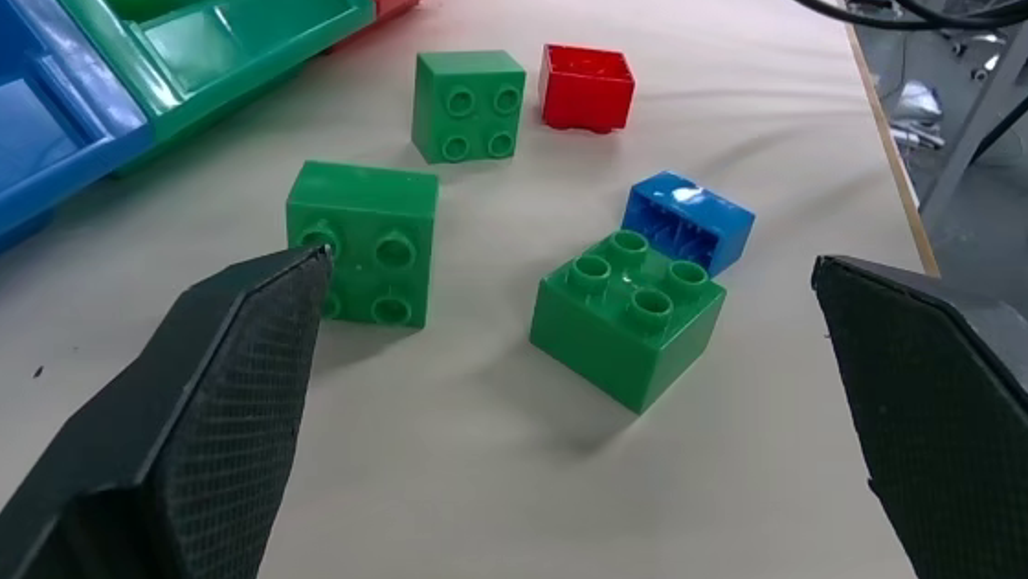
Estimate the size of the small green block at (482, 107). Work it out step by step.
Actual size ≈ 3.5 cm
Edge pixels: (413, 107), (520, 107)
Apparent size = 520 - 413 = 107 px
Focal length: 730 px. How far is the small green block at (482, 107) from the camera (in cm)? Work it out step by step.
Distance from the camera = focal length · actual size / apparent size = 730 · 3.5 / 107 = 23.9 cm
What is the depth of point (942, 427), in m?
0.073
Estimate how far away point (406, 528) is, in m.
0.129
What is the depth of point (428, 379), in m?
0.161
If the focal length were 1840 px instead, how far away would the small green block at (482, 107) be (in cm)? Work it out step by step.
Distance from the camera = focal length · actual size / apparent size = 1840 · 3.5 / 107 = 60.2 cm
